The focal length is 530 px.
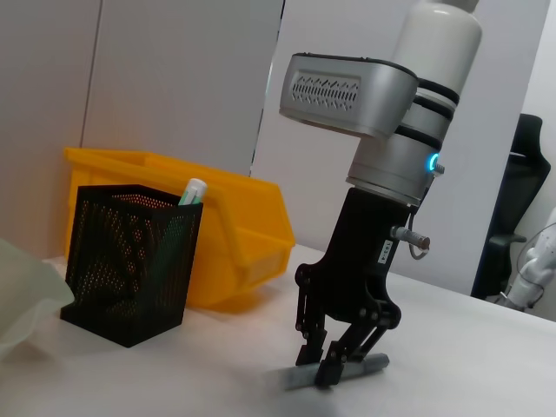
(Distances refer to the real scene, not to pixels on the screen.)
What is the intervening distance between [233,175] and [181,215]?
21.0 cm

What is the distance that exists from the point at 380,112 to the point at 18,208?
14.87 inches

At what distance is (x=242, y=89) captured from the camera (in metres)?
0.840

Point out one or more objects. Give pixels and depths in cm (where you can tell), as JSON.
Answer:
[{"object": "trash can", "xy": [235, 225]}, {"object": "knife", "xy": [369, 365], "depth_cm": 44.3}, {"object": "glue", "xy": [194, 189], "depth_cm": 43.6}, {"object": "pen holder", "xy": [130, 260], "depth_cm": 39.7}]

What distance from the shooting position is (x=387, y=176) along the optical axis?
0.341 m

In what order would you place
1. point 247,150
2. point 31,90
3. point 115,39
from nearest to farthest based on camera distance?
point 31,90
point 115,39
point 247,150

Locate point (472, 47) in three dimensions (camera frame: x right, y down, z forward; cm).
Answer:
(12.7, -10.4, 33.8)

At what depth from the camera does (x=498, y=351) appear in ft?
1.886

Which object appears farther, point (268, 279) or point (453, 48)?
point (268, 279)

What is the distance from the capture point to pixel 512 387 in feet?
1.595

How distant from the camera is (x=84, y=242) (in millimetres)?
410

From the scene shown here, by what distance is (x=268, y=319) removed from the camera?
52.4 centimetres

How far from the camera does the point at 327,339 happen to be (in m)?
0.504

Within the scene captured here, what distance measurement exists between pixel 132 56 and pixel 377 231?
0.387 metres

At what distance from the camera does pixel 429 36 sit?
13.13 inches

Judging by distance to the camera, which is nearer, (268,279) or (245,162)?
(268,279)

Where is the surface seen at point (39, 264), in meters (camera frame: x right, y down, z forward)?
(-0.169, 0.039, 0.388)

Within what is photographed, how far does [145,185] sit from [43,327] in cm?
15.9
